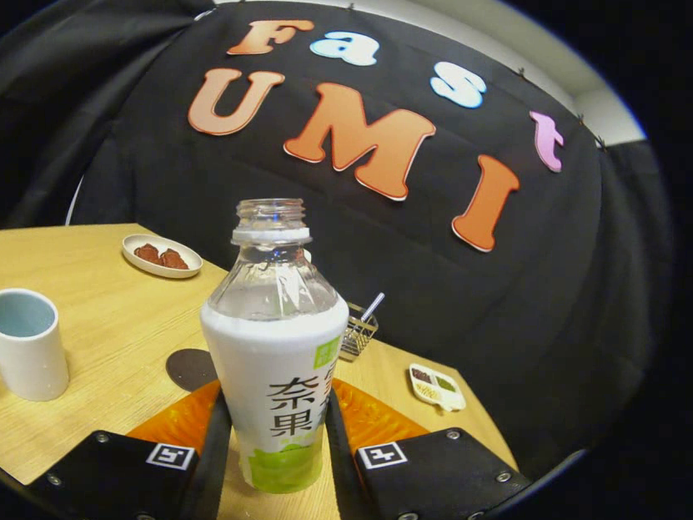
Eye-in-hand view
lens-to-spot at x=188, y=183 distance (centimeters): 65.8
estimated 3D distance, the spot at x=88, y=428 to the spot at x=415, y=298 (centimeters): 67.0
the spot at x=327, y=145 distance from the spot at x=444, y=247 (centimeters): 39.8
farther from camera (the spot at x=88, y=428 vs the spot at x=444, y=247): spot at x=444, y=247
Euclidean distance the spot at x=313, y=236 to the spot at x=180, y=90 (centimeters): 75.5
the spot at x=180, y=90 camera distance (centimeters): 62.8
camera-to-spot at x=415, y=298 distance (centimeters): 65.5
camera-to-spot at x=313, y=236 distance (centimeters): 64.4
